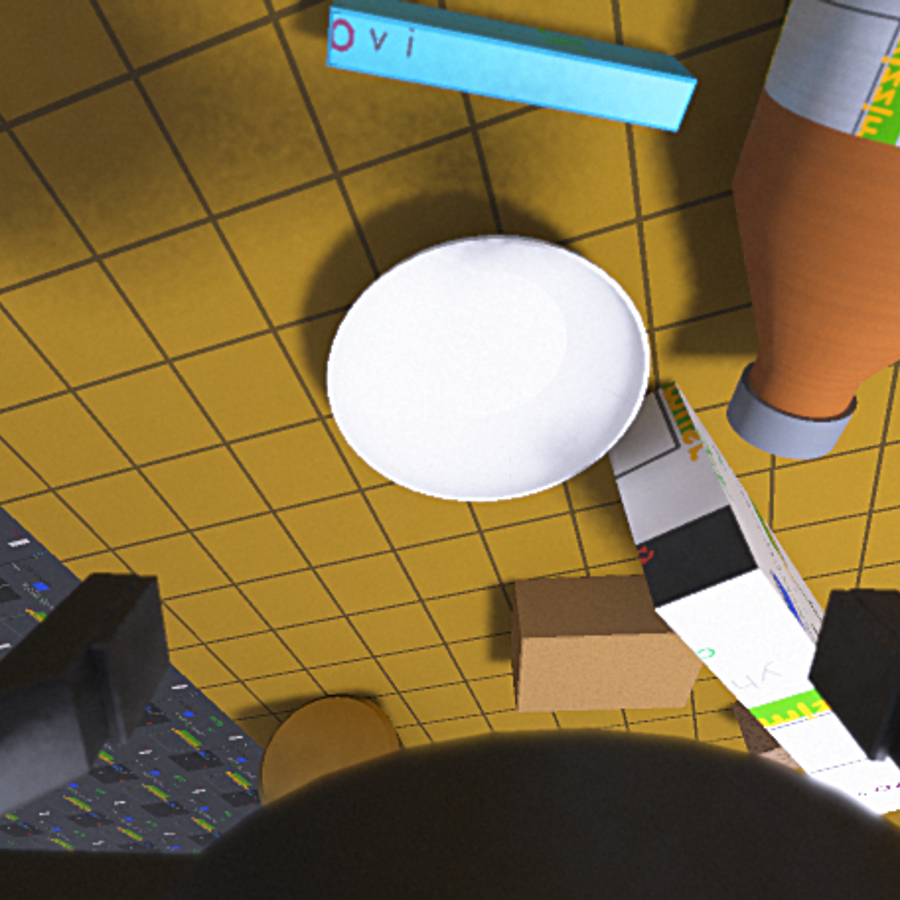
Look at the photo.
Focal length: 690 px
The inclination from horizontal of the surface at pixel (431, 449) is 44 deg.
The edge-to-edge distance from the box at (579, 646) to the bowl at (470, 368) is 0.077 m.
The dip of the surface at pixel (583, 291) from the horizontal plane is 42 deg.
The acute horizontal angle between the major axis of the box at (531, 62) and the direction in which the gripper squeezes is 9 deg.
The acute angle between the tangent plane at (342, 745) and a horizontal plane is 90 deg.
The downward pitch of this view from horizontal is 48 deg.
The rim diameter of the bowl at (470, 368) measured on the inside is 0.091 m.
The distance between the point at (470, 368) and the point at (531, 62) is 0.094 m.
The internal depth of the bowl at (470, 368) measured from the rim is 0.022 m.
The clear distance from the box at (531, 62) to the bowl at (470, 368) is 0.029 m.
